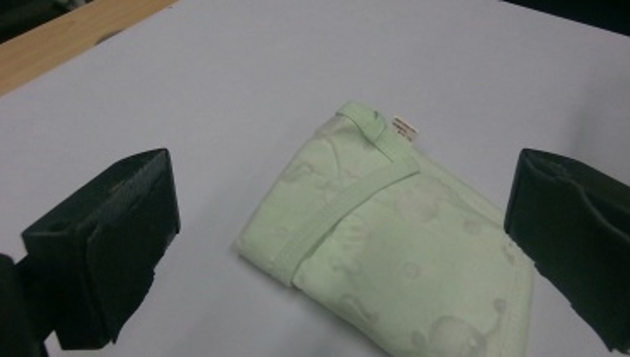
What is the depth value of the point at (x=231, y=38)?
0.314 meters.
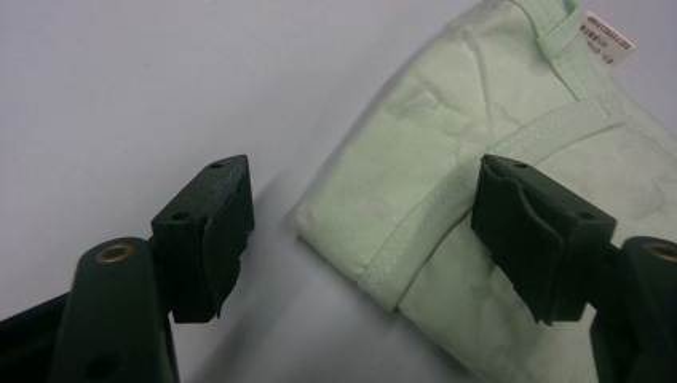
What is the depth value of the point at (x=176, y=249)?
0.062 meters.
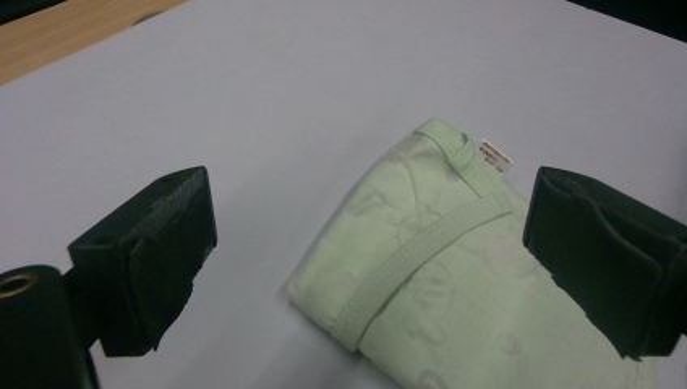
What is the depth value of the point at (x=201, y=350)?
0.137 meters.
